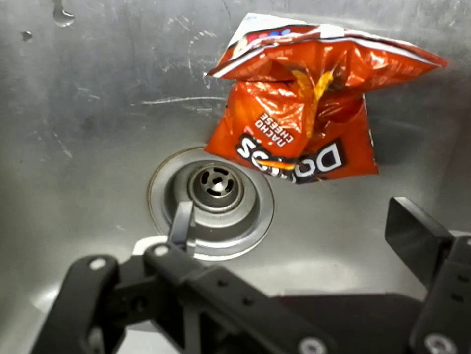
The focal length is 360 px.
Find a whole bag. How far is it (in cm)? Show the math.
Location: (293, 115)
Edges: (300, 183), (336, 25)
Span in the image = √((336 - 300)² + (183 - 25)²) = 162 px
Physical span ≈ 10.4 cm
Depth = focal length × physical span / span in the image = 360 × 10.4 / 162 = 23.1 cm
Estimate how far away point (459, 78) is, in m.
0.245
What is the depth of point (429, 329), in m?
0.073
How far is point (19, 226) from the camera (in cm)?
33.0
